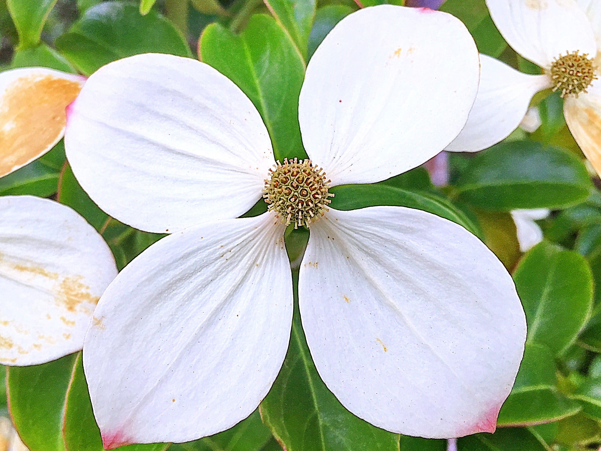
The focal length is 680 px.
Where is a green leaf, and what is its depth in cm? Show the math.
Location: (397, 199)
Edge pixels: (330, 189), (476, 225)
Span in the image = sqrt((476 - 330)**2 + (225 - 189)**2) = 150 px
Real span ~ 2.6 cm
Distance from the camera = focal length * real span / span in the image = 680 * 2.6 / 150 = 11.8 cm
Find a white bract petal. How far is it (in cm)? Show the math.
Location: (191, 334)
Edge pixels: (105, 447), (278, 224)
Span in the image = sqrt((278 - 105)**2 + (447 - 224)**2) = 282 px
Real span ~ 4.0 cm
Distance from the camera = focal length * real span / span in the image = 680 * 4.0 / 282 = 9.6 cm
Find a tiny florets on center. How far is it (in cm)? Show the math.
Location: (297, 192)
Edge pixels: (273, 165), (319, 217)
Span in the image = sqrt((319 - 273)**2 + (217 - 165)**2) = 69 px
Real span ~ 1.1 cm
Distance from the camera = focal length * real span / span in the image = 680 * 1.1 / 69 = 10.8 cm
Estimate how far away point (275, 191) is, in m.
0.105
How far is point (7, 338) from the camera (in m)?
0.105
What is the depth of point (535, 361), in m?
0.125
